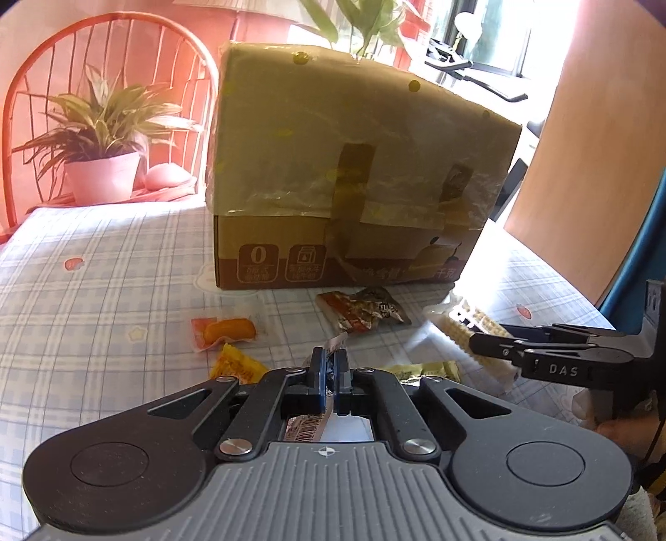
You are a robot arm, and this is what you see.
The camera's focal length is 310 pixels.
Of the spot at pixel column 166, row 305 and the spot at pixel column 250, row 35, the one with the larger depth is the spot at pixel column 250, row 35.
Straight-line distance, the spot at pixel column 366, row 42 to the potted striped-leaf plant near column 104, row 167: 57 cm.
Checking the potted striped-leaf plant near column 104, row 167 against the spot at pixel column 267, row 277, the one with less depth is the spot at pixel column 267, row 277.
Looking at the spot at pixel column 328, row 175 and the spot at pixel column 366, row 42, the one further back is the spot at pixel column 366, row 42.
The scene depth at the spot at pixel column 395, row 452 is 6 cm.
Seen from the camera, the spot at pixel column 152, row 207 lies at a depth of 39 cm.
Taking depth into account, the spot at pixel column 267, row 277 and the spot at pixel column 166, row 305 are 10 cm apart.
